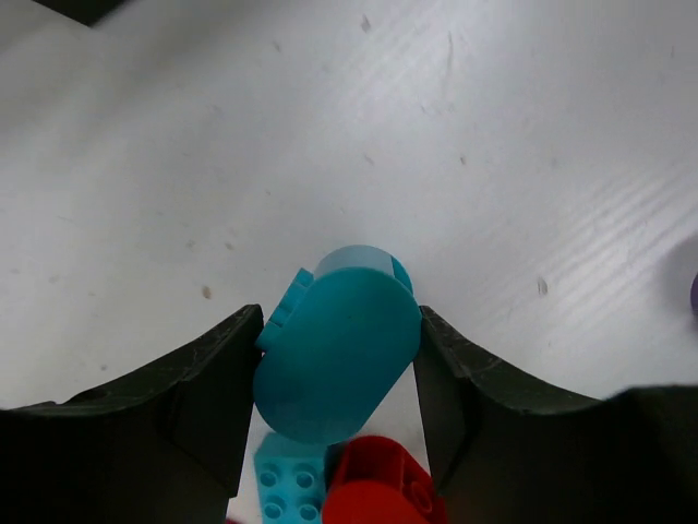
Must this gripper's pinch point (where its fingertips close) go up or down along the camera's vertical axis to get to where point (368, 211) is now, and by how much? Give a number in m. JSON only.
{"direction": "up", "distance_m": 0.040}

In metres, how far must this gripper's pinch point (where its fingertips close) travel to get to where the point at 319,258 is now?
0.040

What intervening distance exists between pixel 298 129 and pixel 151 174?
0.227 feet

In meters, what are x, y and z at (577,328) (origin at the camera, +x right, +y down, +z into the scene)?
(0.092, 0.024, 0.173)

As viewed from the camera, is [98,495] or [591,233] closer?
[98,495]

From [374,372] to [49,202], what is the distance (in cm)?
17.3

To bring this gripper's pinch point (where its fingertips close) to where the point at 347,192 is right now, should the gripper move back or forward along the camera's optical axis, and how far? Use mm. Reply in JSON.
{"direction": "forward", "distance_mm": 26}

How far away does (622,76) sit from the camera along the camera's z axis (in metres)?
0.153

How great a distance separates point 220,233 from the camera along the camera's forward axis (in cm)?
18.7

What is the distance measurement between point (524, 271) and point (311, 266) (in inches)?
3.45

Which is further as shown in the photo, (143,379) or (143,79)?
(143,79)

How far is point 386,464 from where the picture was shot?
0.179m

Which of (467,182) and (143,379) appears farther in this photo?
(467,182)

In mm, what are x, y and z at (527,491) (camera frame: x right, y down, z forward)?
(24, 30, 57)

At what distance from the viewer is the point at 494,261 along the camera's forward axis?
0.565 feet

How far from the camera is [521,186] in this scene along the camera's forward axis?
16.5 cm

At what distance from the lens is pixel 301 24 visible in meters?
0.165

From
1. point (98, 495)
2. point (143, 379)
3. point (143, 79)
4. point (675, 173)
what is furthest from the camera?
point (143, 79)

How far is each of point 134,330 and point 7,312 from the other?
6.9 cm

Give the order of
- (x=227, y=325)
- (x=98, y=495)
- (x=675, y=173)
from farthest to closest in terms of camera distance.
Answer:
1. (x=675, y=173)
2. (x=227, y=325)
3. (x=98, y=495)

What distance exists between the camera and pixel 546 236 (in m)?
0.168

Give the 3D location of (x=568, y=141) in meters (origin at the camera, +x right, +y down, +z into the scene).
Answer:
(0.082, -0.048, 0.160)

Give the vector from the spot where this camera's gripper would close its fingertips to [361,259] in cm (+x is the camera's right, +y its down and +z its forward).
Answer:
(0.9, -1.9, -1.8)

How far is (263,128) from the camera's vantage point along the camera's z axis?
17.5 centimetres

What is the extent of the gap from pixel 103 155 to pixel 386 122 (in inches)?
4.95

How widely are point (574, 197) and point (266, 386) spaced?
133 mm

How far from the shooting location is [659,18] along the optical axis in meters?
0.148
